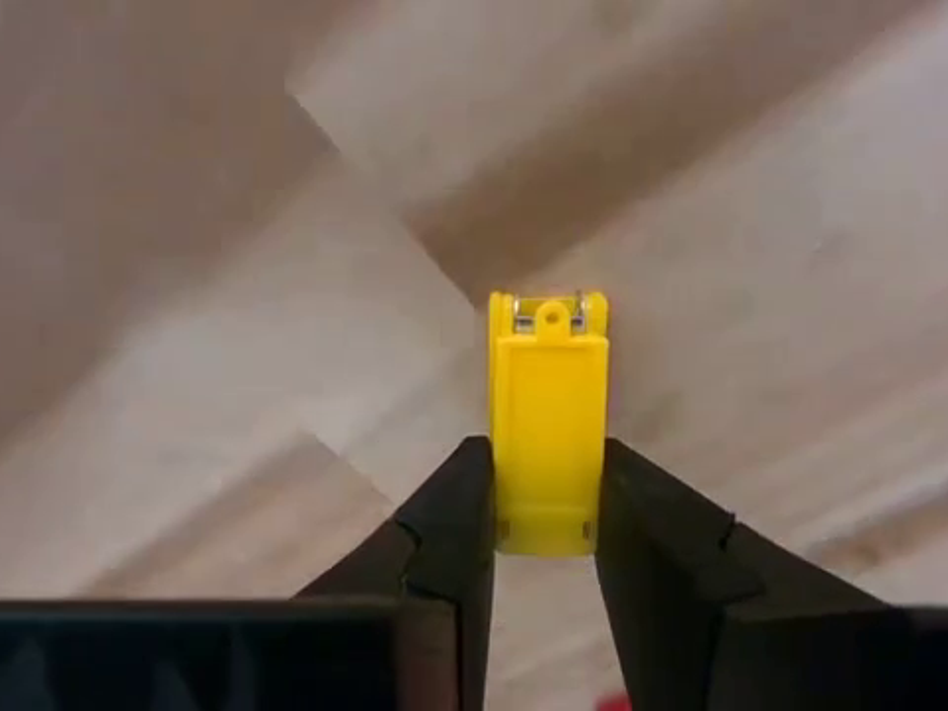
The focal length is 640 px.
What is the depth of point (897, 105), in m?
0.088
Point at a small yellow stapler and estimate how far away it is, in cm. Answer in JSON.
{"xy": [548, 403], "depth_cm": 9.1}
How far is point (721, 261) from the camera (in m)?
0.100
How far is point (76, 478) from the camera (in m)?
0.119
